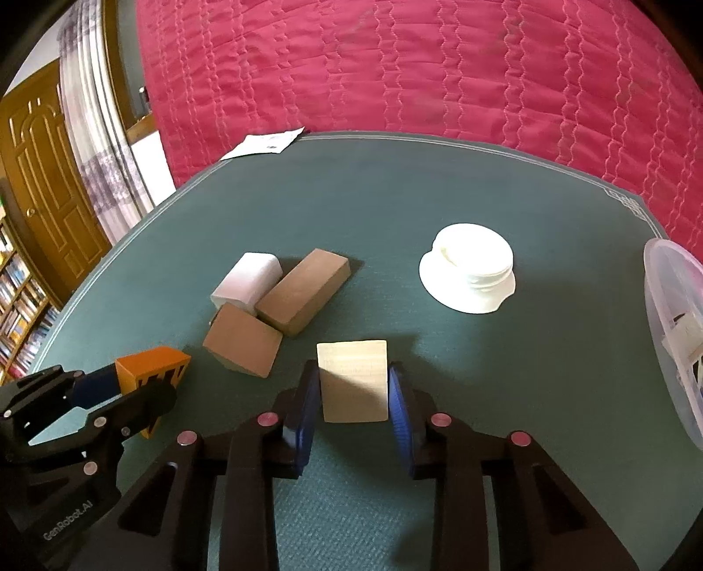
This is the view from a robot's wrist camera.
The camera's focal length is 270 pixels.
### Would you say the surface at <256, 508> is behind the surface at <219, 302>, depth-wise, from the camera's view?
No.

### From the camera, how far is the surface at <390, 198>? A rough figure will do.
That's 24 centimetres.

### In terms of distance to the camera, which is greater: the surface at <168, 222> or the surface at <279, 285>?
The surface at <168, 222> is the farther one.

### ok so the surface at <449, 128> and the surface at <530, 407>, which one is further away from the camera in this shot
The surface at <449, 128> is the farther one.

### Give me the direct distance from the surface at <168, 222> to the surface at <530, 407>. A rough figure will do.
roughly 41 centimetres

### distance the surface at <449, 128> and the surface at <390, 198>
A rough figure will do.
Straight line: 25 centimetres.

